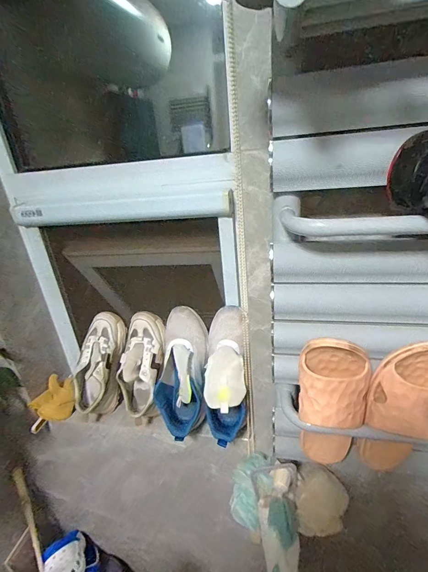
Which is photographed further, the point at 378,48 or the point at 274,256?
the point at 274,256

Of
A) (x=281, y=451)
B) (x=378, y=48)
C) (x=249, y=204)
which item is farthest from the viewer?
(x=281, y=451)

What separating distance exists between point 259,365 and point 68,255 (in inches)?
22.20

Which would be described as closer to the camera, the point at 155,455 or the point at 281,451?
the point at 281,451

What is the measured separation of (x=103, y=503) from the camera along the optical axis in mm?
973

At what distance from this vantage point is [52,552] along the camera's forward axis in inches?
36.43

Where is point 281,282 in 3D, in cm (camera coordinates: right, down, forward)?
(9.9, -0.6, 45.1)

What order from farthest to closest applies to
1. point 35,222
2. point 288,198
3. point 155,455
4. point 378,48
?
point 155,455 → point 35,222 → point 288,198 → point 378,48

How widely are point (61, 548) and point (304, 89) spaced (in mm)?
1284

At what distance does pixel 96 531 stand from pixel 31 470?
0.380m

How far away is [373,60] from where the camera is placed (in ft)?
1.069

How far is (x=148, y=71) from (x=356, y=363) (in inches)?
76.76

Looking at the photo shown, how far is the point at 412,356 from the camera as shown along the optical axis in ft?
1.399

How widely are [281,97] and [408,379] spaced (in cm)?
42.2

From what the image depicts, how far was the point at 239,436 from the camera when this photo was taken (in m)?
0.730

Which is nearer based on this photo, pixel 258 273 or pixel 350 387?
pixel 350 387

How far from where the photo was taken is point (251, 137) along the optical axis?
0.452 meters

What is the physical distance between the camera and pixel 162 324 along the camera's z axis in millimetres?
790

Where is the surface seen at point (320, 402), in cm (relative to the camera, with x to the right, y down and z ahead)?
(15.1, 16.7, 43.5)

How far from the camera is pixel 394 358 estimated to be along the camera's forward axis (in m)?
0.424

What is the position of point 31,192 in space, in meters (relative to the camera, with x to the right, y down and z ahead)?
(-0.410, -0.210, 0.684)

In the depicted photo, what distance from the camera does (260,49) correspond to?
398mm

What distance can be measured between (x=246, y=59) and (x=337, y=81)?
135 mm
